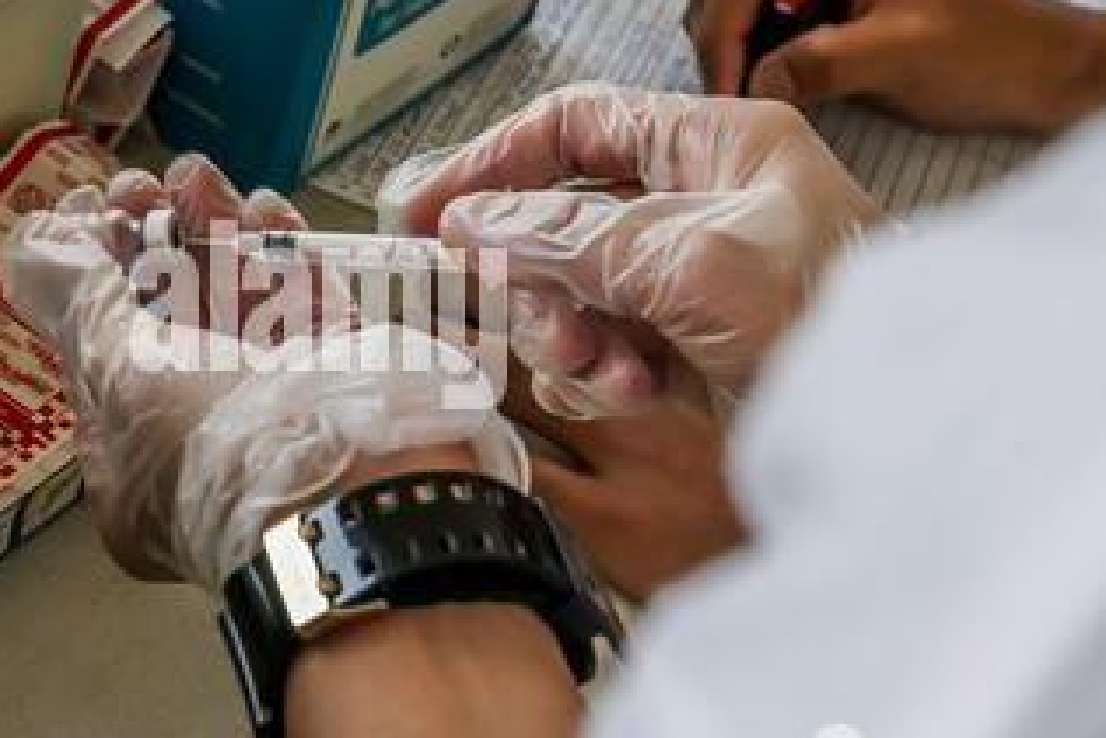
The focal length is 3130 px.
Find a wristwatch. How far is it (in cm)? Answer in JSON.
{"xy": [404, 575], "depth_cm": 59.2}
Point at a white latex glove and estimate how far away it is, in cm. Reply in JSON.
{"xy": [222, 421], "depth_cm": 62.9}
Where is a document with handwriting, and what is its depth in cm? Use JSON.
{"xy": [649, 47], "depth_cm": 95.3}
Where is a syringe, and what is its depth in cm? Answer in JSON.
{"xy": [306, 246], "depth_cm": 67.6}
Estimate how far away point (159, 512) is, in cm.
65.7
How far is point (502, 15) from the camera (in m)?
0.943
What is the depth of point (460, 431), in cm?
62.8
